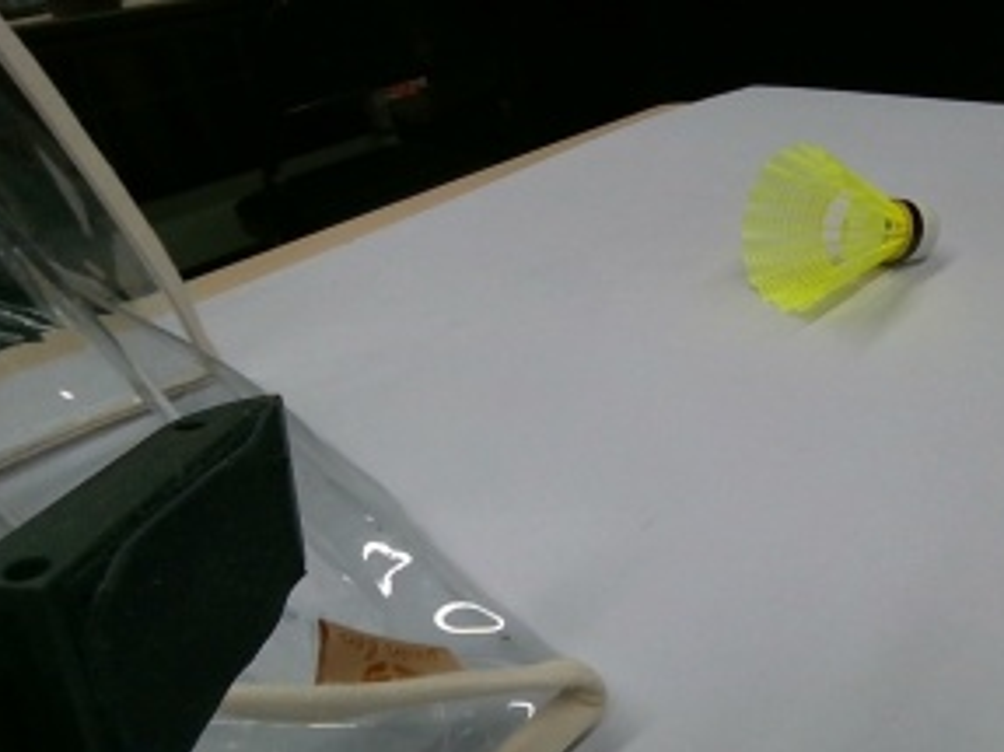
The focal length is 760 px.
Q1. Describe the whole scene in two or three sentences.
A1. A neon yellow shuttlecock with a white tip and a dark band rests on its side toward the upper right of a white tabletop. On the left is a transparent plastic item with cream-coloured edging, partly hidden by a dark block-shaped object, and a small brown tag-like piece is visible near the bottom. The background beyond the table is very dark.

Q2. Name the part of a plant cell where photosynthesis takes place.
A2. The chloroplast

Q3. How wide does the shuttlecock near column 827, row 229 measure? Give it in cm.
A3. 6.0 cm

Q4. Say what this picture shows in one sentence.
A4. A bright yellow shuttlecock lies on a white surface, with a clear plastic bag-like item and a dark block-shaped object in the lower left.

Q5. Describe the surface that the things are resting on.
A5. They are on a white tabletop with a tan edge along one side.

